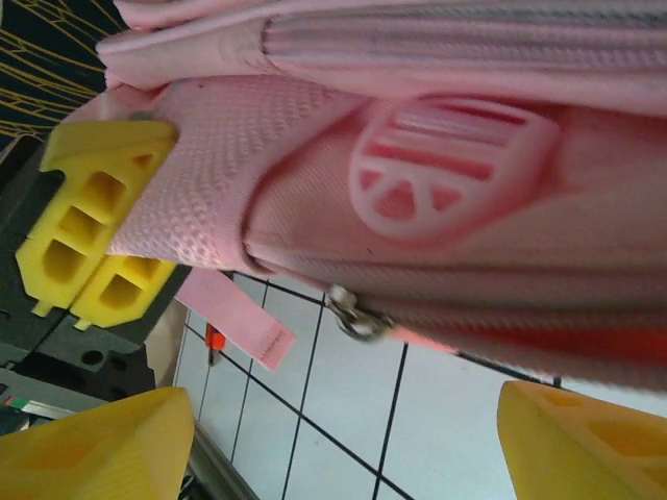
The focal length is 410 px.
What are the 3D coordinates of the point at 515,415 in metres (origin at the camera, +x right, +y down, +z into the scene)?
(0.037, 0.033, 0.084)

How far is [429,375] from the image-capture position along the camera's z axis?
26.6cm

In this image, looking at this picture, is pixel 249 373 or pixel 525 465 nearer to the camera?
pixel 525 465

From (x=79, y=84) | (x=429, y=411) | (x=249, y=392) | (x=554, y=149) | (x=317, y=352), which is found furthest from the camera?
(x=79, y=84)

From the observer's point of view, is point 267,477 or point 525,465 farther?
point 267,477

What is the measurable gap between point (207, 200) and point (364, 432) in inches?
10.08

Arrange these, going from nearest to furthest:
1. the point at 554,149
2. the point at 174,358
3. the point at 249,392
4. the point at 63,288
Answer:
the point at 554,149
the point at 63,288
the point at 249,392
the point at 174,358

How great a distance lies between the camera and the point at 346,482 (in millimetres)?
307

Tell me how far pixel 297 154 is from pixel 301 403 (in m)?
0.312

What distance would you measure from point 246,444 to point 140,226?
376 millimetres

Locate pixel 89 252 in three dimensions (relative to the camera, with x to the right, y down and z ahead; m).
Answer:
(-0.070, -0.001, 0.118)

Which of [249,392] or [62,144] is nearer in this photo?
[62,144]

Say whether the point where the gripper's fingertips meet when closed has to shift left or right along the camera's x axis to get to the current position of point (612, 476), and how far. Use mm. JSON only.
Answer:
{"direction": "right", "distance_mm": 36}

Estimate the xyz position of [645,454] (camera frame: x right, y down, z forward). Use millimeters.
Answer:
(52, 33, 68)

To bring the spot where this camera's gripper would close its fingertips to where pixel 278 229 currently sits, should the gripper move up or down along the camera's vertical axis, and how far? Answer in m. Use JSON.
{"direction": "up", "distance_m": 0.040}

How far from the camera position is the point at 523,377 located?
0.724 ft

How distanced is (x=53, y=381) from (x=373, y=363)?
0.218 meters

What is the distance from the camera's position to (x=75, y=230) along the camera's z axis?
11.6 centimetres

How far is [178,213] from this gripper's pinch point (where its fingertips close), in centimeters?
6.0

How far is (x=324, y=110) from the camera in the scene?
0.096 m

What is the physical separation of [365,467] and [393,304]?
26.8 cm

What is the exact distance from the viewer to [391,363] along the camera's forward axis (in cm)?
29.2

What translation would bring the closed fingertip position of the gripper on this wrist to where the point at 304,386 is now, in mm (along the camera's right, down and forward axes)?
(-27, 83, 271)

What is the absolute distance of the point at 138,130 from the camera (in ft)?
0.412

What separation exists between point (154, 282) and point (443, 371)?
0.190m

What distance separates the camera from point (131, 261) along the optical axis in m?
0.129

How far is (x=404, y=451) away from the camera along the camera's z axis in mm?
272
